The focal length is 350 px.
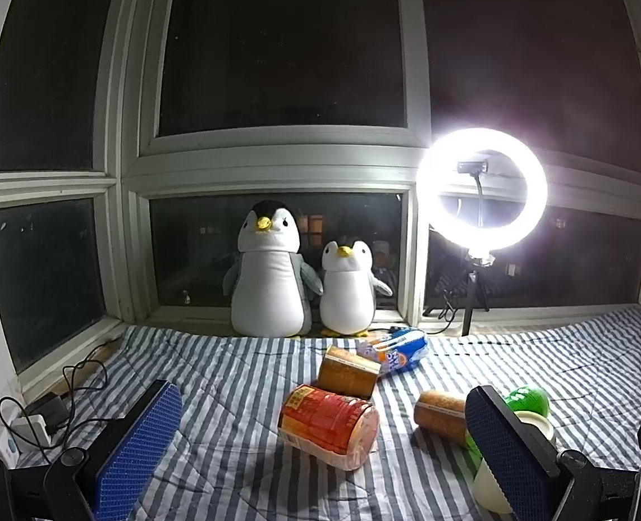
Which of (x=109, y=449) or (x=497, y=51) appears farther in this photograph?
(x=497, y=51)

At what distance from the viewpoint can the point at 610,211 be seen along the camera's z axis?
0.762 metres

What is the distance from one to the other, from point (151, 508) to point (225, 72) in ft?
2.877

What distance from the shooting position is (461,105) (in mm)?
754

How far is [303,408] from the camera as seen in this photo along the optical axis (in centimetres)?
37.6

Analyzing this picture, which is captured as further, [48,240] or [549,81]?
[549,81]

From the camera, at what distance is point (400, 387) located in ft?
1.789

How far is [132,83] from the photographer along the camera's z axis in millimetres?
720

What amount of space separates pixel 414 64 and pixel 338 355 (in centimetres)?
67.2

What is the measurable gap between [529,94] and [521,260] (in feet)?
1.540

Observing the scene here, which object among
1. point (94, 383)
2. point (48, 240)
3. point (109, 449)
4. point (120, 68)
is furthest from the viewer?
point (120, 68)

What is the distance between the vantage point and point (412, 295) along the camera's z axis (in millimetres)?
828

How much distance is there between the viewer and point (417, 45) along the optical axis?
699 mm

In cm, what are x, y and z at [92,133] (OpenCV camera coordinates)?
(-58.2, -33.5, 70.4)

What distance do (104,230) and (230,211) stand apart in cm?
33.9

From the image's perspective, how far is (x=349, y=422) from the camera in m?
0.342

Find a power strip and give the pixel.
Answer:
[22, 432]

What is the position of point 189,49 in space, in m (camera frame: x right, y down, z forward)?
(-0.340, -0.555, 0.732)
